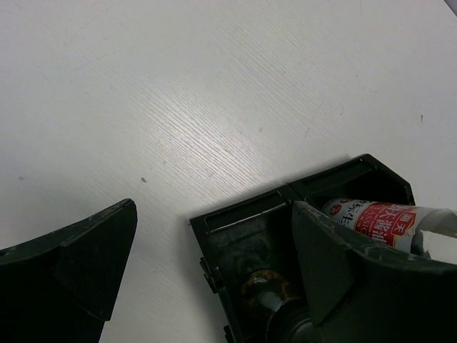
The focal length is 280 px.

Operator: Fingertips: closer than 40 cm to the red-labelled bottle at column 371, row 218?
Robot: yes
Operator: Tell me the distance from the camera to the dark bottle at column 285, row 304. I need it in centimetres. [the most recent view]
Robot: 27 cm, roughly.
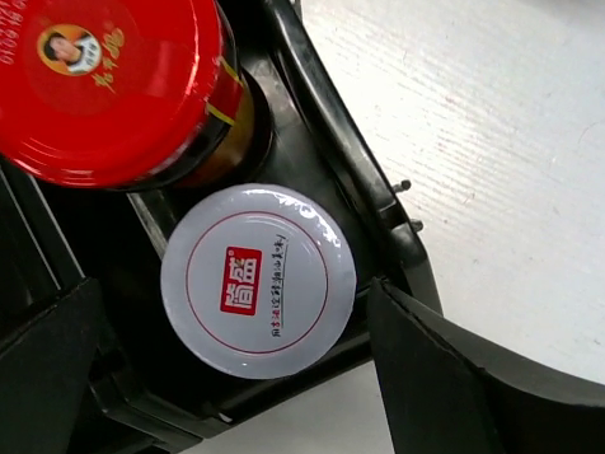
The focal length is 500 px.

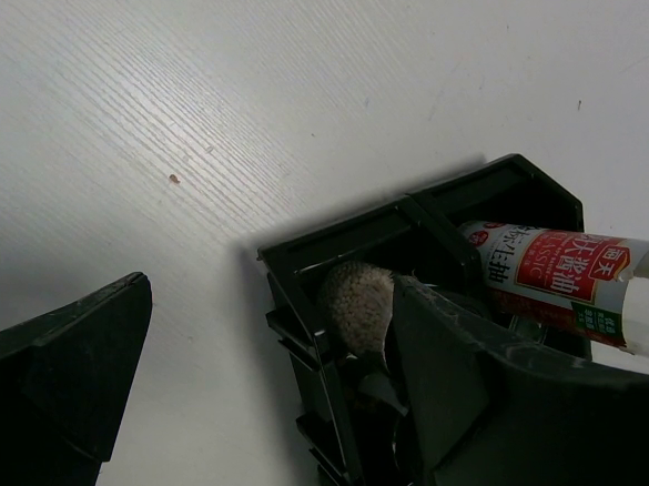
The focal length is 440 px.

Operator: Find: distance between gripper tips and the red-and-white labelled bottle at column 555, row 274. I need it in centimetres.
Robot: The red-and-white labelled bottle at column 555, row 274 is 20 cm away.
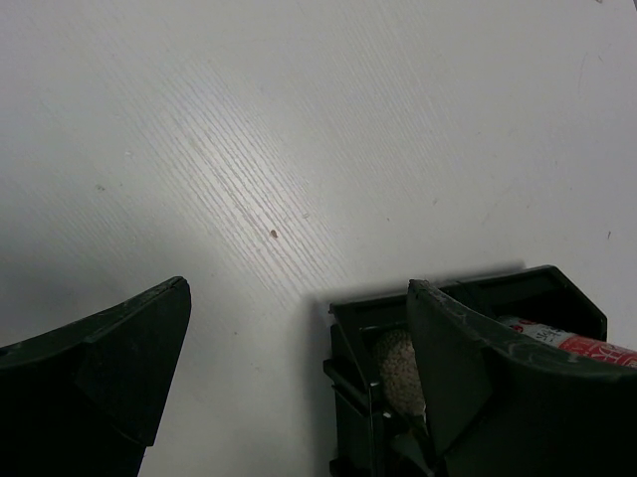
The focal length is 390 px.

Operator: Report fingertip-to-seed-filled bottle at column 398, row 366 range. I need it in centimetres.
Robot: It's 17 cm.
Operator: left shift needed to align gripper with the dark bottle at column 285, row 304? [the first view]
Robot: no
